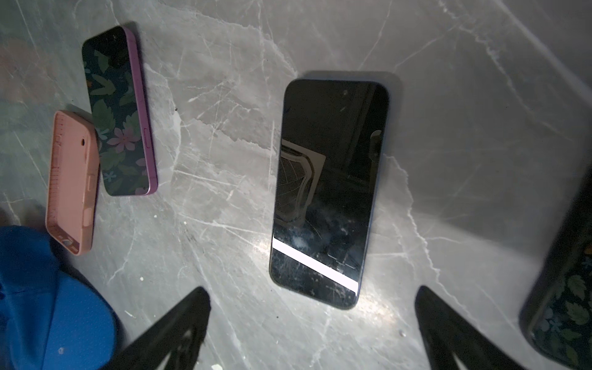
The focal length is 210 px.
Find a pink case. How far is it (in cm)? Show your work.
Location: (75, 154)
Edge pixels: (67, 249), (78, 116)
Span in the image = √((78 - 67)² + (249 - 116)²) = 133 px
True span ≈ 14.7 cm
Depth = focal length × true span / span in the image = 210 × 14.7 / 133 = 23.2 cm
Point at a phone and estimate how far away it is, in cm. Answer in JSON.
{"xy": [109, 50], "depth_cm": 19.2}
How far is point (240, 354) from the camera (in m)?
0.191
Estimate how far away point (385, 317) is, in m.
0.146
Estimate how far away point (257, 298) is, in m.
0.179
